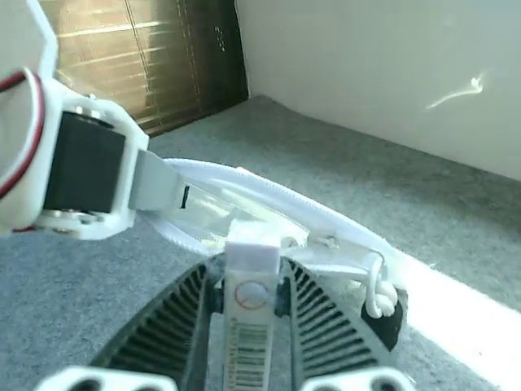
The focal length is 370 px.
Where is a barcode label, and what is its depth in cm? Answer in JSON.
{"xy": [250, 357], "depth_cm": 12.4}
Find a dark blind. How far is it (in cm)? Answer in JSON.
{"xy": [138, 57], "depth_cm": 63.4}
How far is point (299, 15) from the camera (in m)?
0.566
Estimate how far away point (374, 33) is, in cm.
48.2
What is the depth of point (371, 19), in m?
0.477
